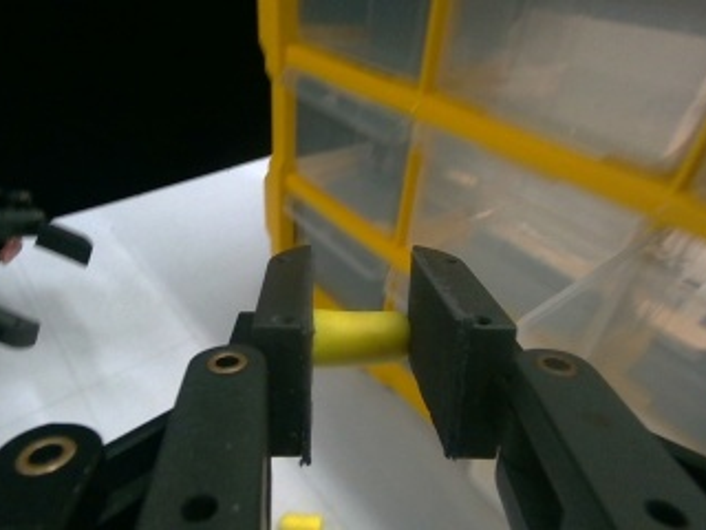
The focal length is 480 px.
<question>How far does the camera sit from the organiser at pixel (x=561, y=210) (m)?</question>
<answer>0.210 m, roughly.</answer>
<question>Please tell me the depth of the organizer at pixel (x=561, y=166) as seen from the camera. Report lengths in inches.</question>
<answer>The camera is 7.8 in from the organizer at pixel (x=561, y=166).</answer>
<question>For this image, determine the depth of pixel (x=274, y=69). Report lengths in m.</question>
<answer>0.321 m, roughly.</answer>
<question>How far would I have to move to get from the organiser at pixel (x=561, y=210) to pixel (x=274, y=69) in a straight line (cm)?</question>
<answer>Roughly 21.1 cm.</answer>
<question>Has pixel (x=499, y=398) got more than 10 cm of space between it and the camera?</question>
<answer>No</answer>
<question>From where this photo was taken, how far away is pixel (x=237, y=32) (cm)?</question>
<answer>Approximately 91.7 cm.</answer>
